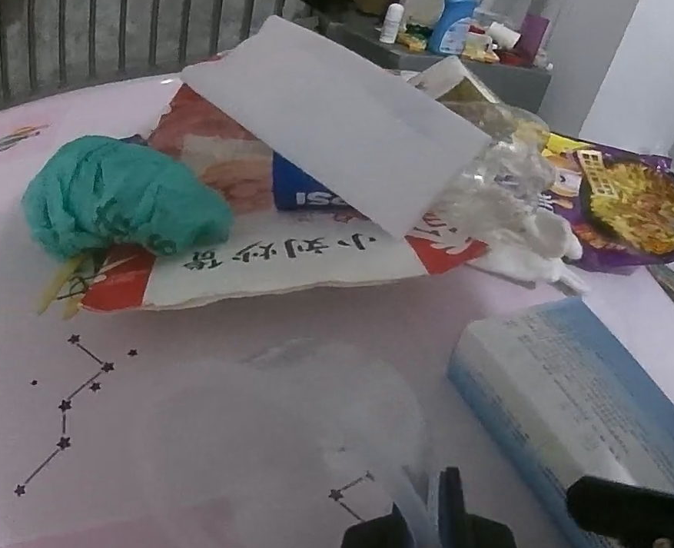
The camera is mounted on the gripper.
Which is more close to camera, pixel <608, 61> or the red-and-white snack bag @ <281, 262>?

The red-and-white snack bag @ <281, 262>

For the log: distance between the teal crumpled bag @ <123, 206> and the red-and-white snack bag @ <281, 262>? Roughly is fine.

72 millimeters

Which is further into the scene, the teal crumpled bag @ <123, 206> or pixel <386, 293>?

Pixel <386, 293>

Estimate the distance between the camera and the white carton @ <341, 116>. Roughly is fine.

204 millimeters

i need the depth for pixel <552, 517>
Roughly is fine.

137 millimeters

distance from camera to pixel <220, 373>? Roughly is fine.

179 millimeters

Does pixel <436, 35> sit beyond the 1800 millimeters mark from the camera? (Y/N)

N

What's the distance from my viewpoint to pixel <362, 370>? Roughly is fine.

187 millimeters

